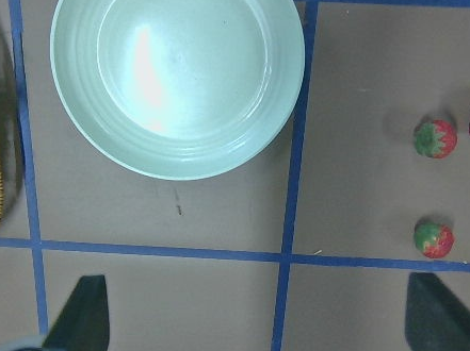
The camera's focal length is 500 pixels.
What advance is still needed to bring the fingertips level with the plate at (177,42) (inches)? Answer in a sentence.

Only counting the approach direction, the plate at (177,42) is forward of the fingertip plane by 10.2 inches.

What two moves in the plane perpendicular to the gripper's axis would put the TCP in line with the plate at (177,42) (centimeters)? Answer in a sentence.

In gripper coordinates, pointing the fingers straight at the plate at (177,42) calls for a shift of 5.2 centimeters left and 8.4 centimeters up.

